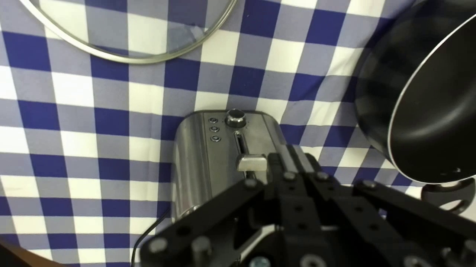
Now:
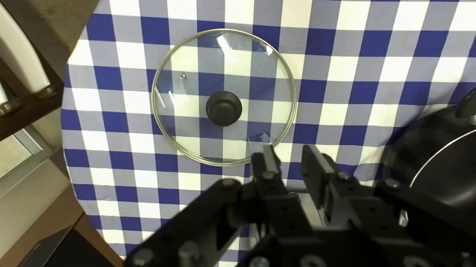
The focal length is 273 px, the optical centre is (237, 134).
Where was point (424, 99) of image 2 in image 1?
out of view
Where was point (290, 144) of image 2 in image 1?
[235, 35]
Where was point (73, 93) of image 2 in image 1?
out of view
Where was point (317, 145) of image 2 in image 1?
[274, 41]
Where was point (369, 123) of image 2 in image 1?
[349, 9]
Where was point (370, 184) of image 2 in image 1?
[336, 107]
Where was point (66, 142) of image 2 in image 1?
out of view
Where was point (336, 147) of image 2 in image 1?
[300, 46]
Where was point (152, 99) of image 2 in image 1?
out of view
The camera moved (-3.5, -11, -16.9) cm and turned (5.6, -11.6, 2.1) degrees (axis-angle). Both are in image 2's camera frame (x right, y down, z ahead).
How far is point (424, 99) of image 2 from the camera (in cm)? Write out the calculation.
In image 1: out of view, so can't triangulate
Depth ≈ 46.8 cm
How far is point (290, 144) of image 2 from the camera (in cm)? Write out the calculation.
In image 1: (235, 35)
Lens distortion: small
Corrected for the turn = (235, 35) rotated by (-5.6, 11.6, -2.1) degrees = (287, 62)
Disparity in y = 62 - 144 = -82 px
Pixels from centre = 62 - 134 = -72 px
Depth = (focal length * move down - pixels from centre * move ahead) / disparity = (273 * (-11) - (-72) * (-16.9)) / (-82) = (-3003 - 1216.8) / (-82) = -4219.8 / (-82) = 51.5 cm
